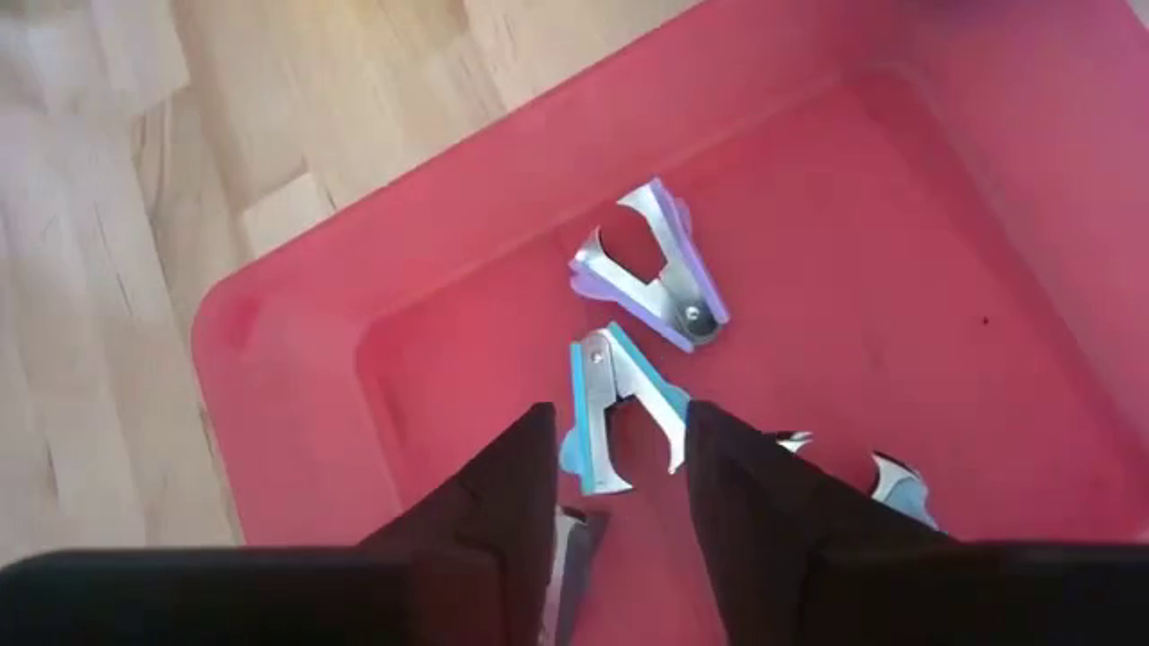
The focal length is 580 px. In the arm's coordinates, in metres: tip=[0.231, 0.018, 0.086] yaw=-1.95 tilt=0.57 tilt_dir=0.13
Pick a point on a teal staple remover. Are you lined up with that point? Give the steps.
Teal staple remover: pixel (616, 375)
Where the gripper would land: (684, 415)
Gap right in the picture ≈ -0.019 m
Gap up in the picture ≈ 0.014 m
Picture right, in the arm's axes = (cos(yaw), sin(yaw)) = (cos(-1.95), sin(-1.95)) = (-0.370, -0.929)
Picture up, in the arm's axes = (-sin(yaw), cos(yaw)) = (0.929, -0.370)
Move = gap right · picture right + gap up · picture up = -0.019 · (-0.370, -0.929) + 0.014 · (0.929, -0.370) = (0.020, 0.012) m
New position = tip + move = (0.231, 0.018) + (0.020, 0.012) = (0.251, 0.030) m
Distance to move = √(0.020² + 0.012²) = 0.023 m
Lined up (within 0.02 m)? 0.023 ≥ 0.02, so no
